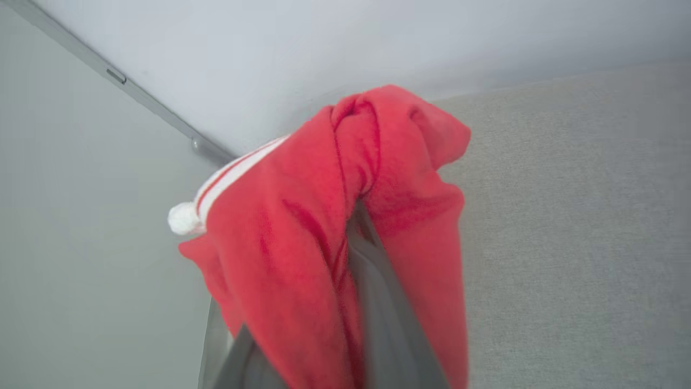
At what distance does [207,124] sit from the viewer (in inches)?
26.08

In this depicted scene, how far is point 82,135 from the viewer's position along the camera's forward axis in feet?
1.42

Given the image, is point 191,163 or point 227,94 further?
point 191,163

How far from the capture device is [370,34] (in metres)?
0.45

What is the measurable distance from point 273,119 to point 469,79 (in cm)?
44.8

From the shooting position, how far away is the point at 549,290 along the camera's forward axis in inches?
9.96

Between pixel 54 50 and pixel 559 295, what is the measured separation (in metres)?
0.76

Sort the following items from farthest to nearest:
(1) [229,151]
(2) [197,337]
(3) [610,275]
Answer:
(1) [229,151] > (2) [197,337] > (3) [610,275]

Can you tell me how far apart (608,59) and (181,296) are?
101.8cm

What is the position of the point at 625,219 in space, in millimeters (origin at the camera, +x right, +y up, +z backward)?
(293, -34, -257)

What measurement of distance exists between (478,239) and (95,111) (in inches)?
25.38

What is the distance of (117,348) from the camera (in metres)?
0.45

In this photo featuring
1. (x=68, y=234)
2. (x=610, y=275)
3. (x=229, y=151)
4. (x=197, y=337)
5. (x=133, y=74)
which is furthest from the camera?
(x=229, y=151)

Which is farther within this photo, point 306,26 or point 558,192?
point 306,26

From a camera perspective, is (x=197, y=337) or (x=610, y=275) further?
(x=197, y=337)

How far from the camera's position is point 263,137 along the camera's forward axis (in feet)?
2.35

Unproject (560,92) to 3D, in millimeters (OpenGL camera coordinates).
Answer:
(298, 130, -348)

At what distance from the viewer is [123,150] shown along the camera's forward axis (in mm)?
500

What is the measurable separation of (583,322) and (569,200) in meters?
0.12

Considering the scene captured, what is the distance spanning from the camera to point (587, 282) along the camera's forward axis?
24.6 centimetres

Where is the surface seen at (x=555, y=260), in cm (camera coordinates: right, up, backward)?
(21.8, -7.5, -26.1)

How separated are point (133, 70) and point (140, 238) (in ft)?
1.09

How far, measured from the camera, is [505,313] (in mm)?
256
